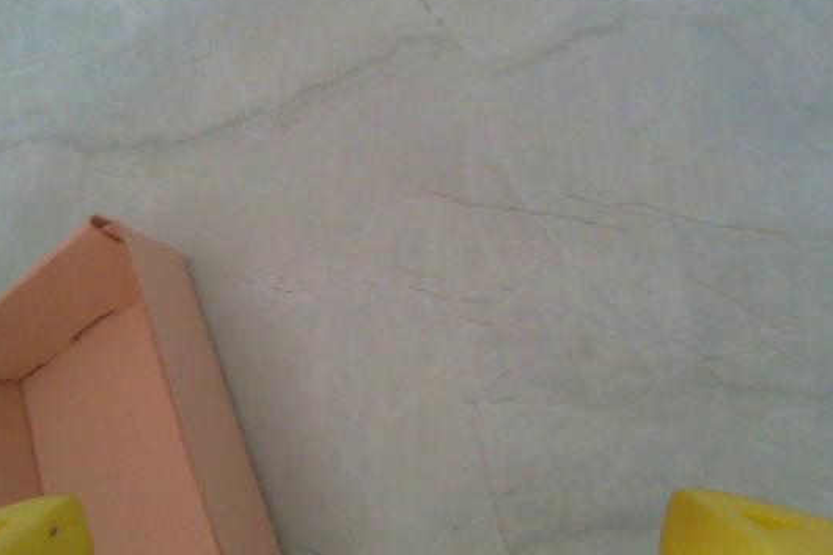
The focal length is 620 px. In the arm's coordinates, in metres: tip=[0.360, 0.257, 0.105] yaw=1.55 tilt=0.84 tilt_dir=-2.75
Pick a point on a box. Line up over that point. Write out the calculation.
Box: at (82, 389)
Where the gripper would land: (506, 503)
Error right in the image ≈ -0.172 m
Error up in the image ≈ 0.043 m
Image right, in the arm's axes = (cos(yaw), sin(yaw)) = (cos(1.55), sin(1.55)) = (0.021, 1.000)
Image up, in the arm's axes = (-sin(yaw), cos(yaw)) = (-1.000, 0.021)
Move = error right × image right + error up × image up = -0.172 × (0.021, 1.000) + 0.043 × (-1.000, 0.021) = (-0.047, -0.171) m
Goal = tip + move = (0.360, 0.257) + (-0.047, -0.171) = (0.313, 0.086) m
Length of the move = √((-0.047)² + (-0.171)²) = 0.177 m
Lined up already (within 0.02 m)? 0.177 ≥ 0.02, so no
